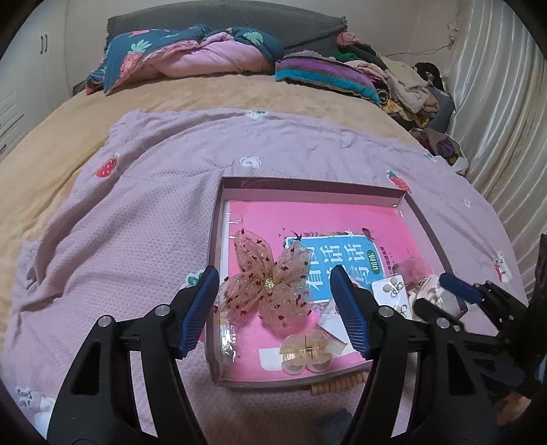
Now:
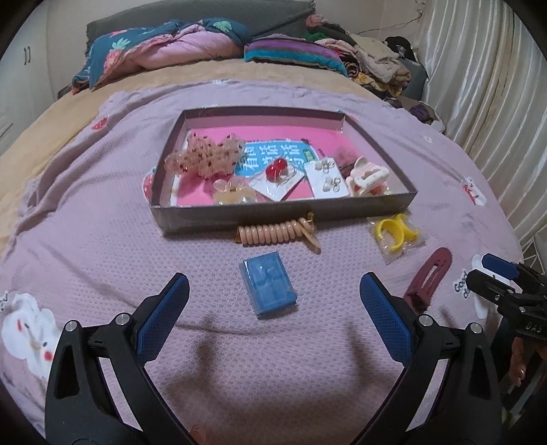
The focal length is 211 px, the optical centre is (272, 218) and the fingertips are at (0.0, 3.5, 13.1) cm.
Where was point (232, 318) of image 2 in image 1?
out of view
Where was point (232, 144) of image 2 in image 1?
[296, 261]
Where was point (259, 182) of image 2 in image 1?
[328, 317]
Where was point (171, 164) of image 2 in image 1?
[225, 305]
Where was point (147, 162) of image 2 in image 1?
[178, 263]
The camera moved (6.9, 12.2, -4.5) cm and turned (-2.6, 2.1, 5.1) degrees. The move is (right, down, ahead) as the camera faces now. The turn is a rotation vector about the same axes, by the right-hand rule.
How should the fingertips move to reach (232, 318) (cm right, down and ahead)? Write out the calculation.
Match in image 1: out of view, so can't triangulate
Estimated depth ≈ 14.3 cm
Right of the camera ≈ -3.0 cm
Down from the camera ≈ 7.5 cm
From the fingertips = (right, down, depth) - fingertips = (-3.0, 7.5, 14.3) - (0.0, 3.5, 13.1) = (-3.0, 4.0, 1.2) cm
If I closed now, would that point be between the fingertips? no
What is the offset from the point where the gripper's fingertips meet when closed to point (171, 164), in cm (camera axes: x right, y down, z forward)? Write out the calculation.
Match in image 1: (225, 305)
Lens distortion: too large to triangulate
Estimated depth ≈ 19.8 cm
Right of the camera ≈ -10.6 cm
Down from the camera ≈ -5.7 cm
From the fingertips = (right, down, depth) - fingertips = (-10.6, -5.7, 19.8) - (0.0, 3.5, 13.1) = (-10.6, -9.2, 6.7) cm
If I closed now, would that point be between the fingertips? no
